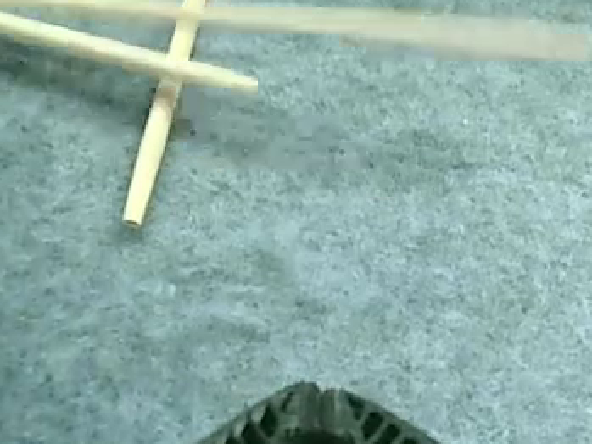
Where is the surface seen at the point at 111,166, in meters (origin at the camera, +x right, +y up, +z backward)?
(-0.046, 0.014, -0.198)

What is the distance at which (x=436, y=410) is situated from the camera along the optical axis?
0.18 m

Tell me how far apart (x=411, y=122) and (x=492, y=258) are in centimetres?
4.6

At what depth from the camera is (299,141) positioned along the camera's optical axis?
0.21m

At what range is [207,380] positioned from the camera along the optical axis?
17.8 centimetres

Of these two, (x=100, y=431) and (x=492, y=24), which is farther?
(x=492, y=24)

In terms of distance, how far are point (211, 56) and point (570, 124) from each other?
0.11m

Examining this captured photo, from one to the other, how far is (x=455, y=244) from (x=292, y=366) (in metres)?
0.06

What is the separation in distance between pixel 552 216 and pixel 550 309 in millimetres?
29

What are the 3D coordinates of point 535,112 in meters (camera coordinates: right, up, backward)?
(0.073, 0.033, -0.230)

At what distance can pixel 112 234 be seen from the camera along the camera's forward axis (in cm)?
19.0

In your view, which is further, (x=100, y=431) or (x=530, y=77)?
(x=530, y=77)

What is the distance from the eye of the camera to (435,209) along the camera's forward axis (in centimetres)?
20.9

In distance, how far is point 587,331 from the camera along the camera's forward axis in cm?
20.0

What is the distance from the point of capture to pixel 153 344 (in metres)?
0.18

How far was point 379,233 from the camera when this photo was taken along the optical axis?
0.20m

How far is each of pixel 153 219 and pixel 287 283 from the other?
3.7cm

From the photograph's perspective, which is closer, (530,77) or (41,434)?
(41,434)

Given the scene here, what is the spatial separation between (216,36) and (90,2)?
1.33 inches

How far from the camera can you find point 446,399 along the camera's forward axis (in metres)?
0.18

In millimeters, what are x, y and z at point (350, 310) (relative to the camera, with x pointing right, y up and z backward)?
(14, -22, -192)
